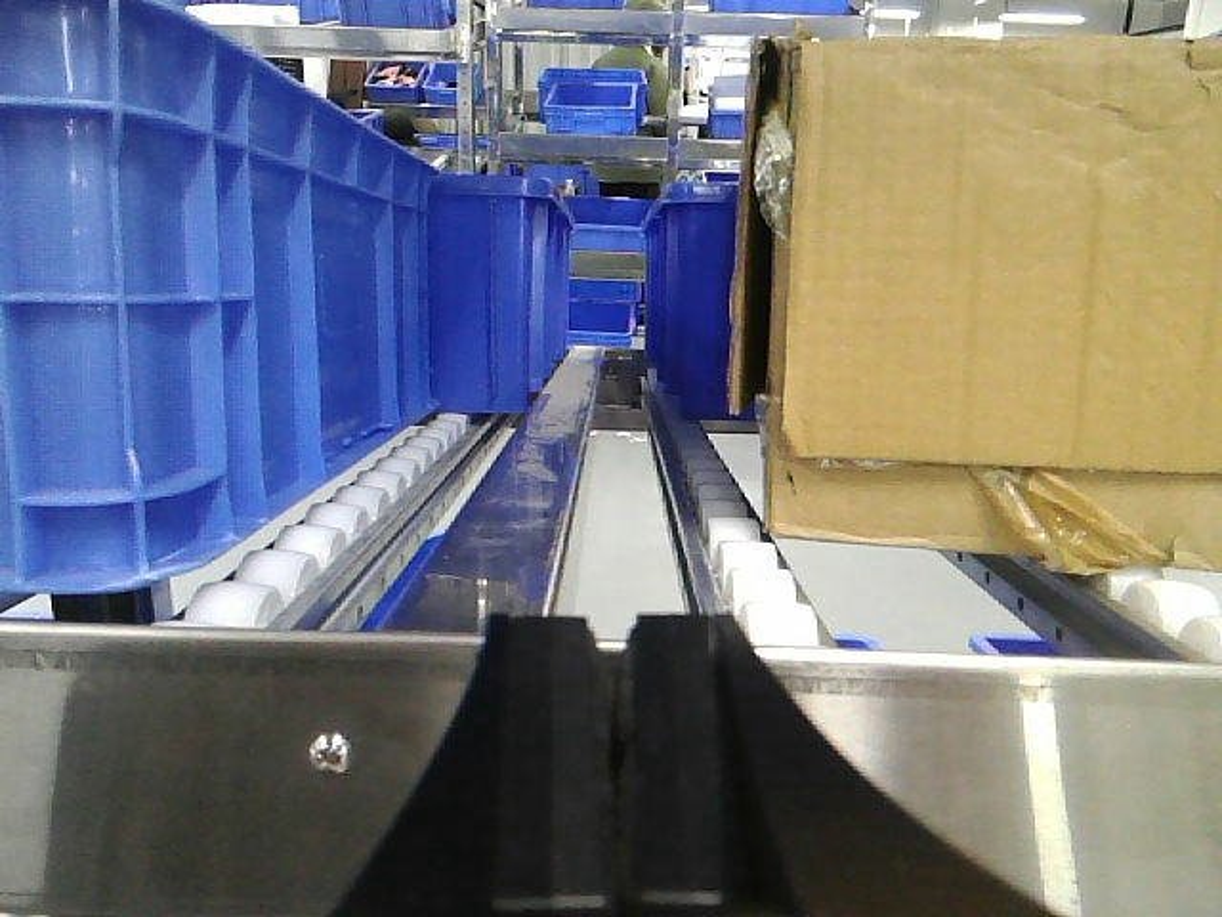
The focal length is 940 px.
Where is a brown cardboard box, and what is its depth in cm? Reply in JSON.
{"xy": [984, 268], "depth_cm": 34.2}
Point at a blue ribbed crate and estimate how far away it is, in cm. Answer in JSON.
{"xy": [193, 289], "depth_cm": 28.2}
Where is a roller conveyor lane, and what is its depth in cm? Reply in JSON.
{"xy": [737, 554], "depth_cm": 37.9}
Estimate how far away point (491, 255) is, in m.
0.679
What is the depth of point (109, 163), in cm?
24.6
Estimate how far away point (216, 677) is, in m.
0.212
